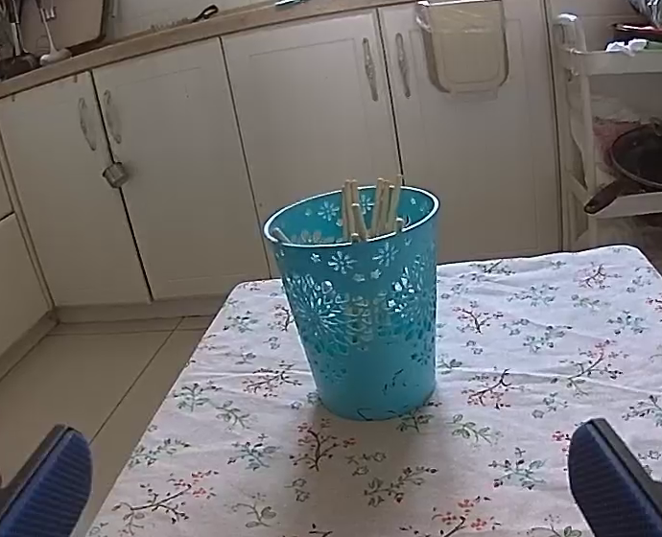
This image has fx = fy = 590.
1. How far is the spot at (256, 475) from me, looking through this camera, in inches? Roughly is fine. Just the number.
17
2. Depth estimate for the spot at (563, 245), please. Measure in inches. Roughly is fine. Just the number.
52
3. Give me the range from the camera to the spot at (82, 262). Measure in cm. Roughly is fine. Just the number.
160
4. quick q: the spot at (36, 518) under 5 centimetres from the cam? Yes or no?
no
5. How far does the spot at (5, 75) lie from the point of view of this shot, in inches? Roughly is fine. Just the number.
64
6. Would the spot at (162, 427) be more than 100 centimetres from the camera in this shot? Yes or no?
no
